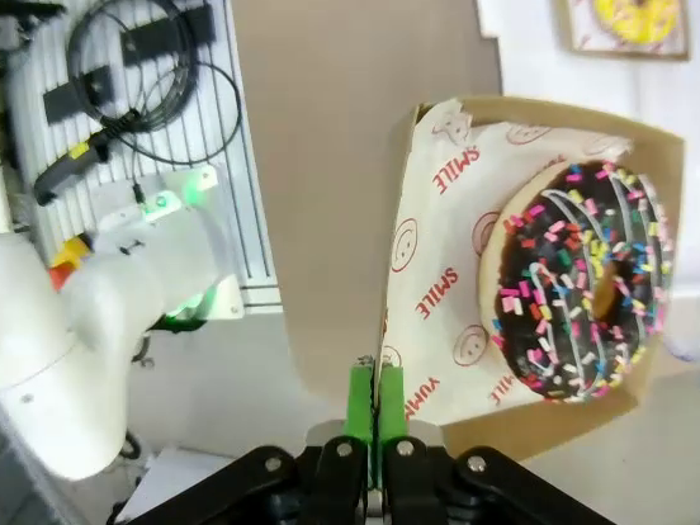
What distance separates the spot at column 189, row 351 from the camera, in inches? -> Close to 67.6 in.
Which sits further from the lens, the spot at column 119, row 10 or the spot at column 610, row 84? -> That's the spot at column 119, row 10.
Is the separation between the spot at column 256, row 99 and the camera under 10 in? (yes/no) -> no
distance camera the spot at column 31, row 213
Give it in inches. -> Roughly 27.5 in.
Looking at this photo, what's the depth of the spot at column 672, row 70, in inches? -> Roughly 14.1 in.
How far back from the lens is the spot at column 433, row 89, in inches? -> I'd estimate 16.4 in.
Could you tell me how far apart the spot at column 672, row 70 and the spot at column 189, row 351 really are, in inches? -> They're about 69.2 in apart.
